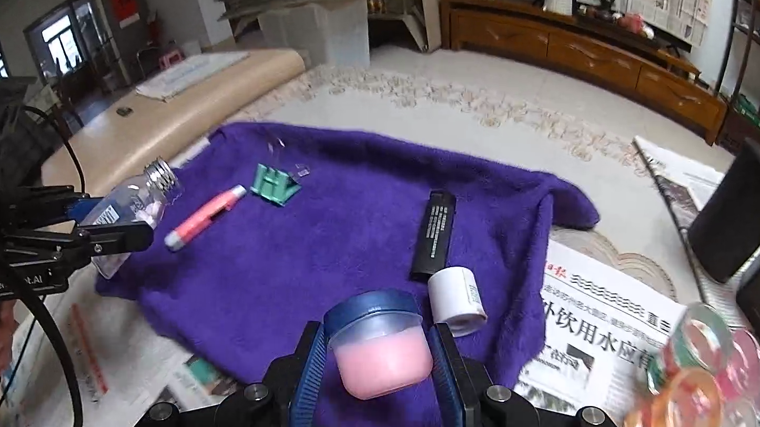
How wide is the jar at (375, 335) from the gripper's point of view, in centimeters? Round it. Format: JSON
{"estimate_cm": 3}

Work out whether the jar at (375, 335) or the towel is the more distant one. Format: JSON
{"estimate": "towel"}

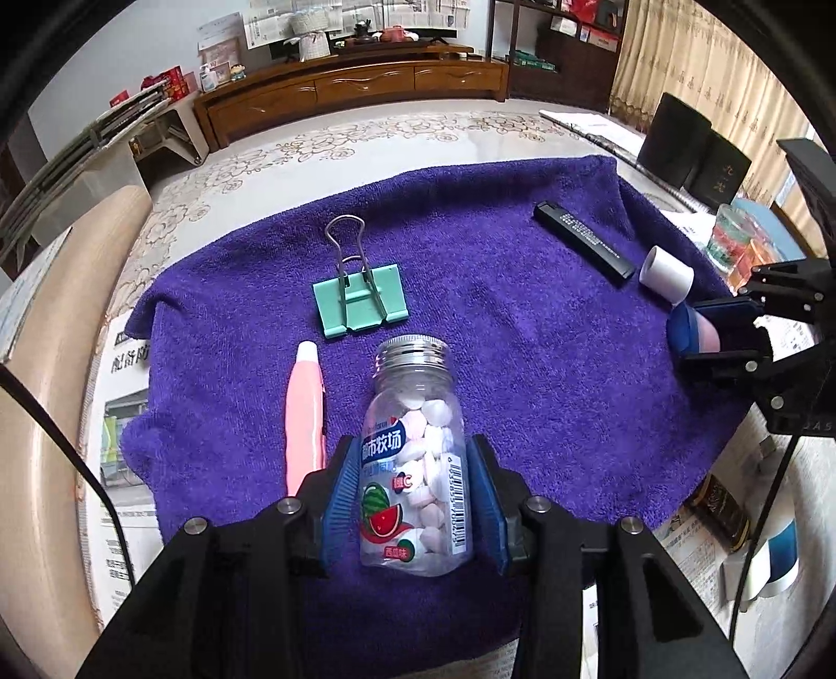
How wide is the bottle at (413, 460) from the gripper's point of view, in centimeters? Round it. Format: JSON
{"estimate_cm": 3}

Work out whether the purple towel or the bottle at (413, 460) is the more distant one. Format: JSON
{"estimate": "purple towel"}

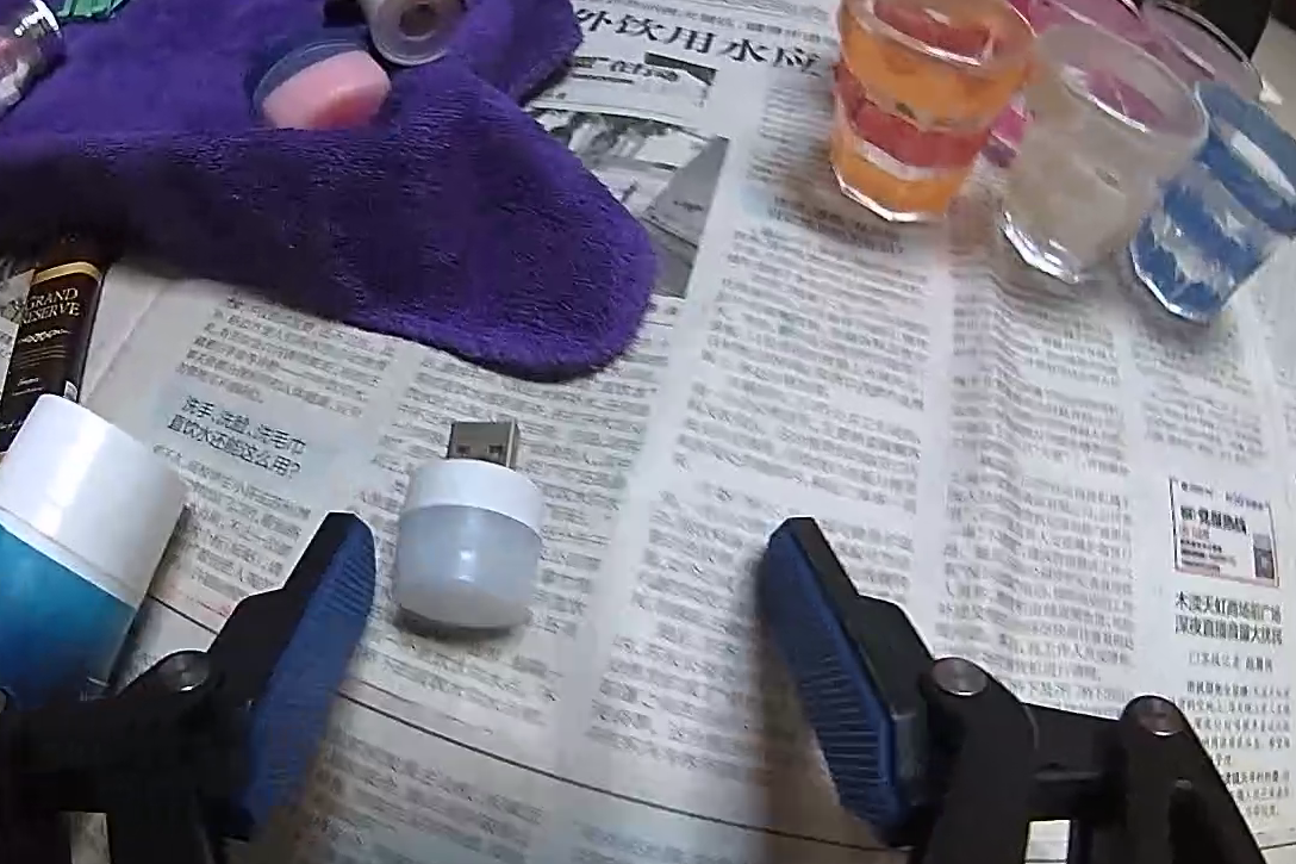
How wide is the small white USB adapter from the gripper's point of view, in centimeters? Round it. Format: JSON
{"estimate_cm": 2}

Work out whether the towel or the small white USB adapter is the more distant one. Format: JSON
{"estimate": "towel"}

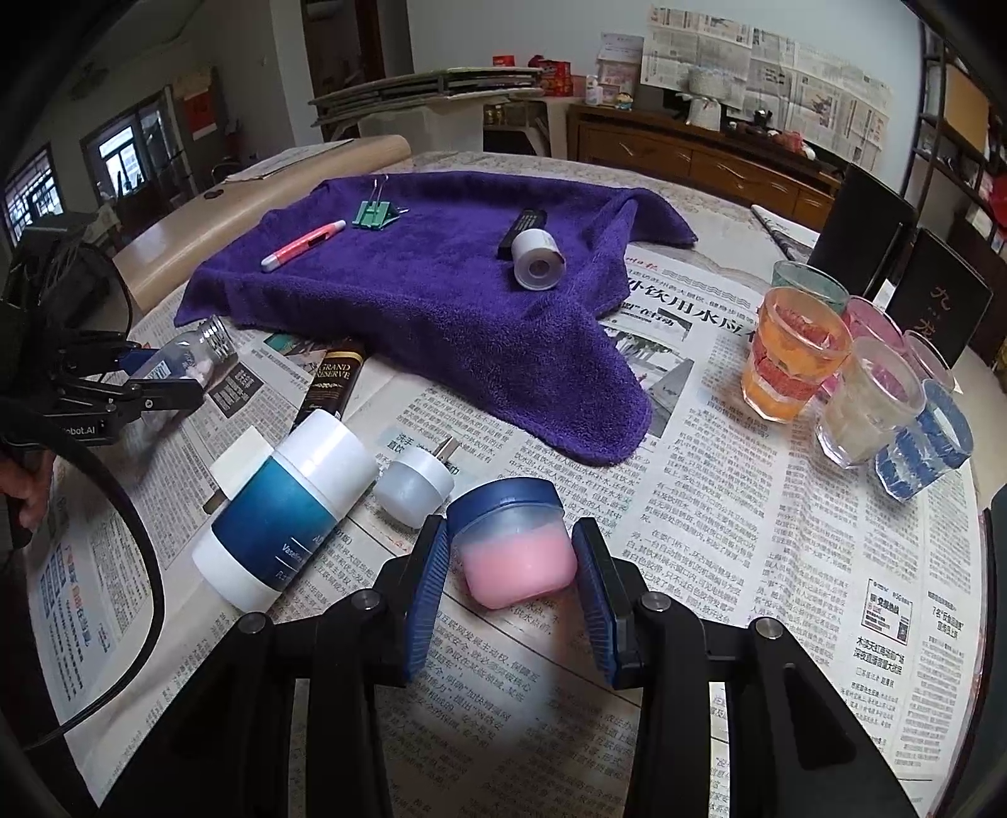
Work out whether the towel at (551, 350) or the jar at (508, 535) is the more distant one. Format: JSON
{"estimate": "towel"}

